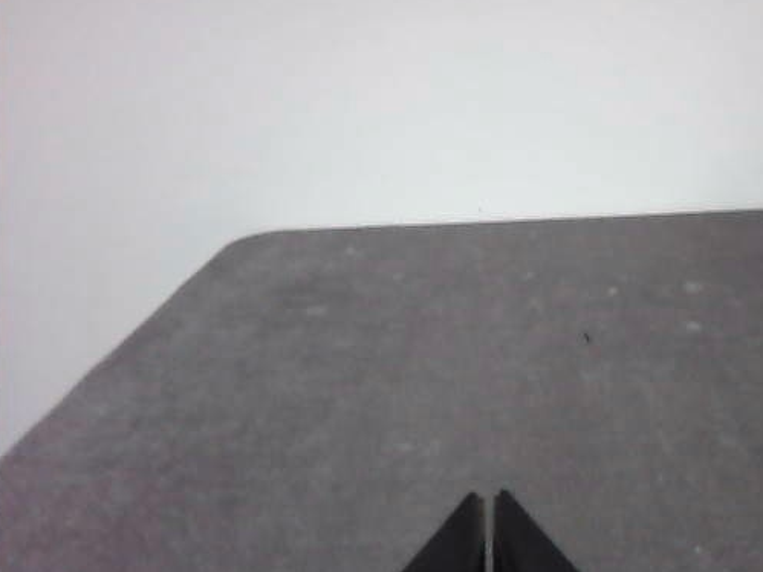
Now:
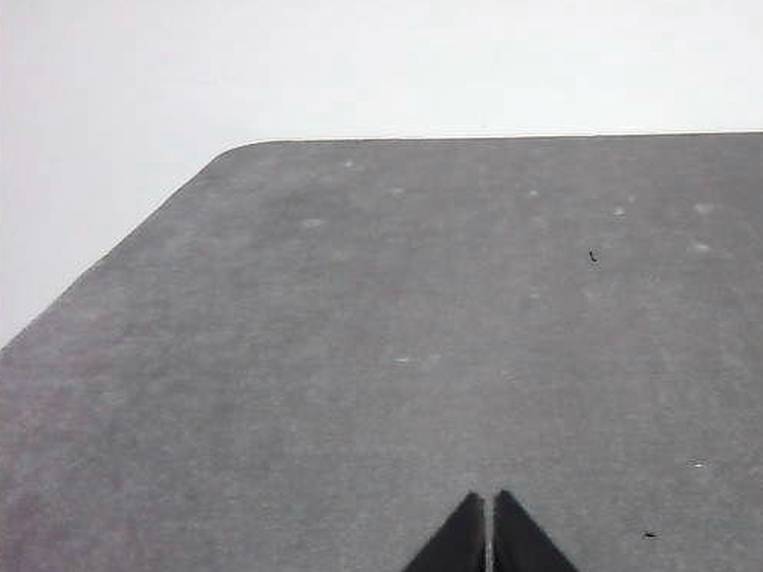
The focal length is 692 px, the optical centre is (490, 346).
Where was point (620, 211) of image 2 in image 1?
[613, 292]
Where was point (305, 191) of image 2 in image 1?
[309, 280]
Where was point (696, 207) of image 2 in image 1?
[687, 285]
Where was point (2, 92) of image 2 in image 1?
[18, 191]
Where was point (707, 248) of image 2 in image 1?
[698, 327]
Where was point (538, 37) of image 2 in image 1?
[530, 129]
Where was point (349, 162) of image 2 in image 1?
[351, 250]
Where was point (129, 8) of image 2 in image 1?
[142, 112]
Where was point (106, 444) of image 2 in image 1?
[113, 541]
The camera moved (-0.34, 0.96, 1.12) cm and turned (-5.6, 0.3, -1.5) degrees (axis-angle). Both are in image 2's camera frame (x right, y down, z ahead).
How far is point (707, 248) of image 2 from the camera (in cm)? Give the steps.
In image 1: (698, 327)
Lens distortion: small
Without the rotation = (698, 327) rotated by (5.6, -0.3, 1.5) degrees = (697, 264)
Shift in y = 264 - 248 = 16 px
Pixels from centre = 264 - 346 = -82 px
Depth = (focal length · move down - pixels from centre · move ahead) / shift = (692 · 0.96 - (-82) · 1.12) / 16 = (664.32 - (-91.84)) / 16 = 756.16 / 16 = 47.3 cm
